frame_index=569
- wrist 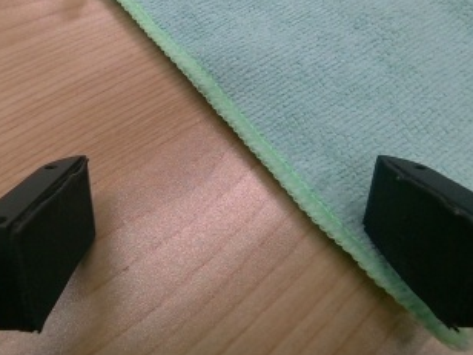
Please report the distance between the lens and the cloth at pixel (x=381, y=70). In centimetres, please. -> about 12.3 cm
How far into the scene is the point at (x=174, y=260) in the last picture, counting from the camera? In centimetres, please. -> about 9.6 cm
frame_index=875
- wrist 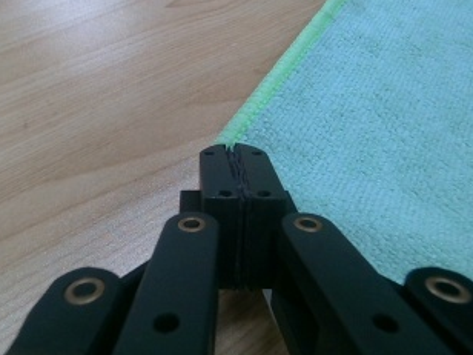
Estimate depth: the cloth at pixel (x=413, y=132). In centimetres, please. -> about 12.2 cm
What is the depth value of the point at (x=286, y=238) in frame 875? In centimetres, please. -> about 7.2 cm
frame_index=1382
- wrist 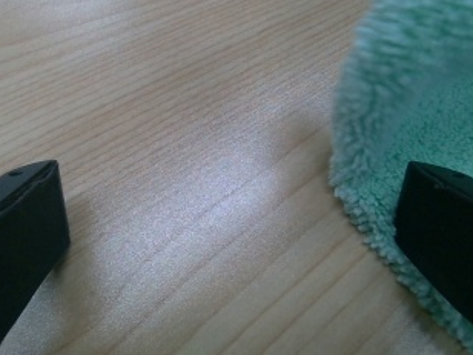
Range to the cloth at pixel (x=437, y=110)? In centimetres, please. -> about 10.2 cm
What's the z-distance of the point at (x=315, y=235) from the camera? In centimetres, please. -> about 9.9 cm
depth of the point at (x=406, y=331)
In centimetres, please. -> about 9.2 cm
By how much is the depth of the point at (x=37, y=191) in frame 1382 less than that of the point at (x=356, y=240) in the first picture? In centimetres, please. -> 3.2 cm
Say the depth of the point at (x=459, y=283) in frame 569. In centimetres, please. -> about 6.7 cm
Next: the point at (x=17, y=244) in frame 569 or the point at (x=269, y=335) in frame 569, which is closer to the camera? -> the point at (x=17, y=244) in frame 569
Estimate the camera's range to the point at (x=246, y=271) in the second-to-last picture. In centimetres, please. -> about 8.2 cm
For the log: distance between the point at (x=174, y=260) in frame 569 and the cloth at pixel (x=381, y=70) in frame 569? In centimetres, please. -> about 9.7 cm
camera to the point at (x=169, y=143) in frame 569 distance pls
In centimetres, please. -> about 11.2 cm
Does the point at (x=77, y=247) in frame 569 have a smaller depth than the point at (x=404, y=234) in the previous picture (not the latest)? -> yes
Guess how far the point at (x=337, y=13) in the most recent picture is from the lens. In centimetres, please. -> about 13.8 cm
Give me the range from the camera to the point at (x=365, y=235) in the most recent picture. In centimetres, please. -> about 9.6 cm
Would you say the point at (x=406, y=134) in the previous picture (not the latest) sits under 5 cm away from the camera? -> no
